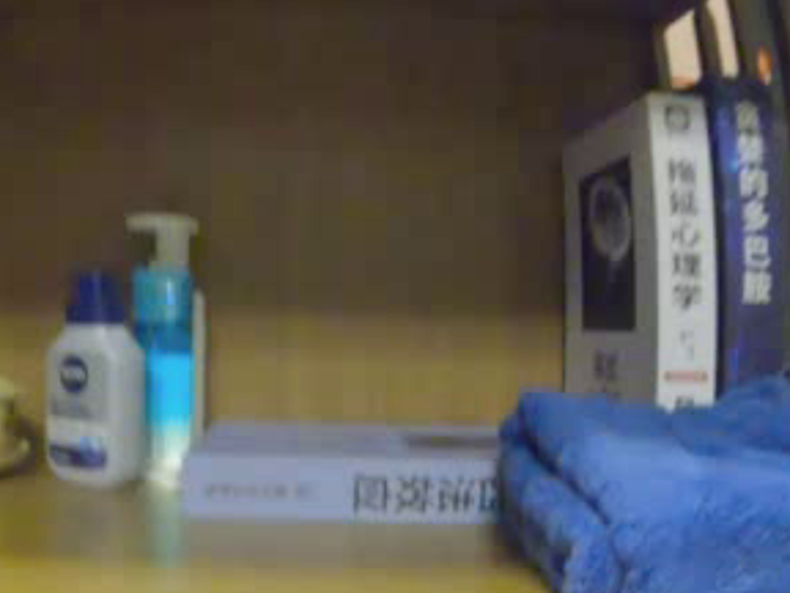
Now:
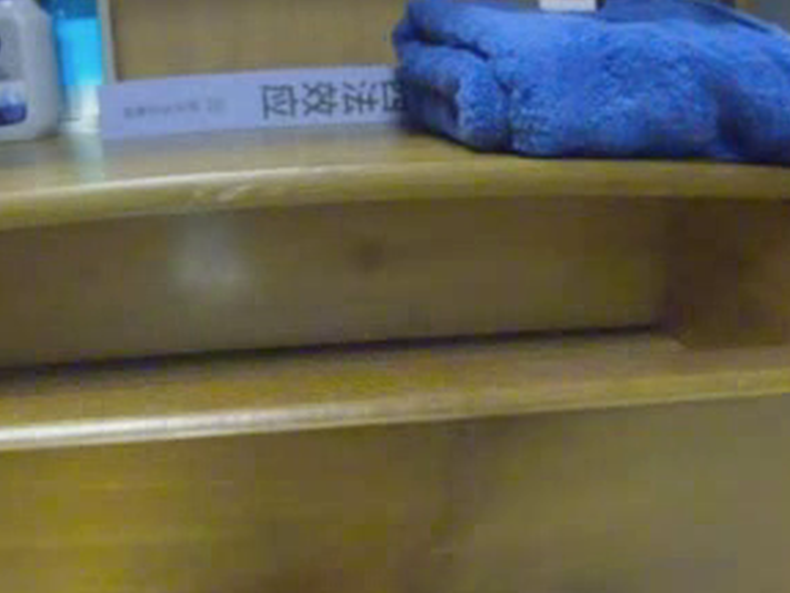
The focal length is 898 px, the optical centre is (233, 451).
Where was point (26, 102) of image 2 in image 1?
[107, 448]
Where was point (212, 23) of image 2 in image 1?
[311, 360]
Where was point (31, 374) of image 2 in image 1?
out of view
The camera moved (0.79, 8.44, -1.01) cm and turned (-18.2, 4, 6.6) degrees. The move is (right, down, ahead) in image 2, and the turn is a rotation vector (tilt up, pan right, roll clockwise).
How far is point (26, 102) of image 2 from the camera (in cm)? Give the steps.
Same point in image 1: (107, 448)
Lens distortion: too large to triangulate
Depth ≈ 48.8 cm
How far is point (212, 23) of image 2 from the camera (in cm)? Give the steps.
Same point in image 1: (311, 360)
Lens distortion: too large to triangulate
Depth ≈ 55.8 cm
